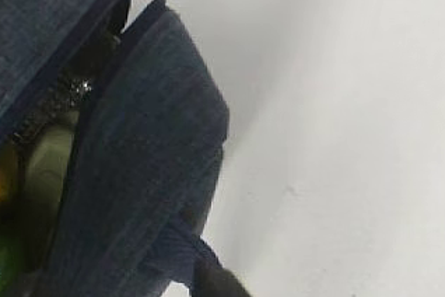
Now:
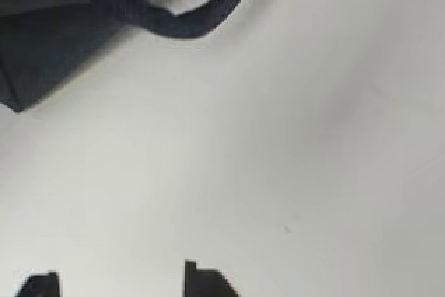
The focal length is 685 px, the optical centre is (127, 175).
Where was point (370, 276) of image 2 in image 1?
out of view
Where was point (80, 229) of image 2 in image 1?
out of view
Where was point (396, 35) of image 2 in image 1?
out of view
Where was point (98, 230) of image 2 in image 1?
out of view
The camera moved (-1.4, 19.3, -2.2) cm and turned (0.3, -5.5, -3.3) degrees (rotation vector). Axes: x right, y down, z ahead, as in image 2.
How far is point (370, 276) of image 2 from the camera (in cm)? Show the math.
Same point in image 1: out of view, so can't triangulate
Depth ~ 39.4 cm
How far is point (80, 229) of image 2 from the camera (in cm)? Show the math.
Same point in image 1: out of view, so can't triangulate
Depth ~ 41.1 cm
